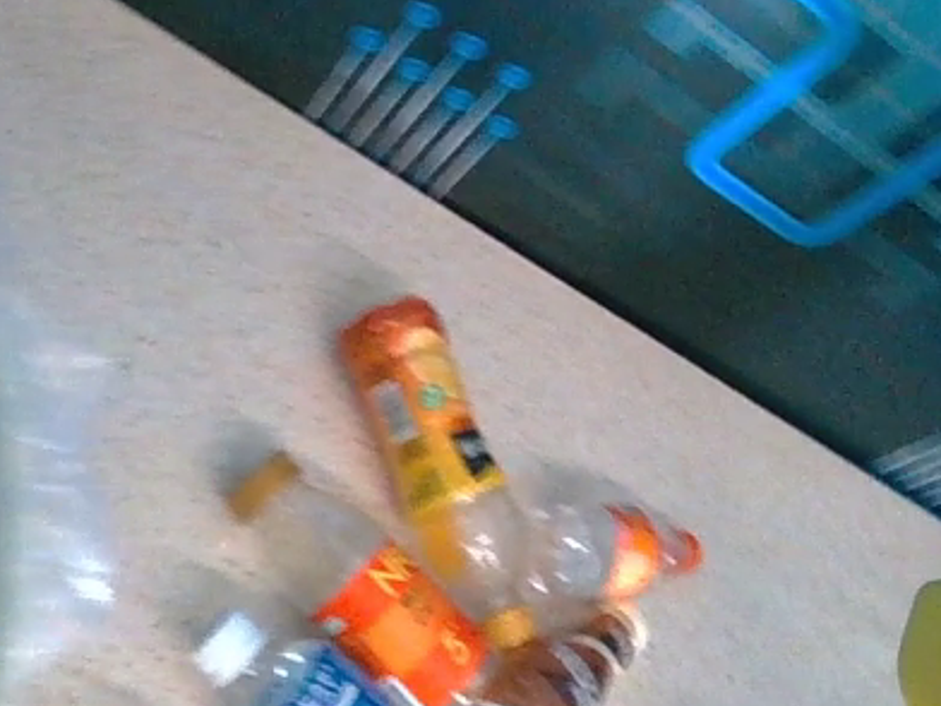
(1) Using the camera on my hand, how far up or down is the white cap at (x=238, y=639) from where I point (centimetres)? Spell it out.
Solution: twenty-six centimetres down
(2) The white cap at (x=238, y=639) — how far ahead of the fingertips along the approach axis (centimetres)? Spell it out.
Solution: twenty-three centimetres
(3) Tell me which way, left or right, the TCP should go for the white cap at (x=238, y=639).
Solution: left
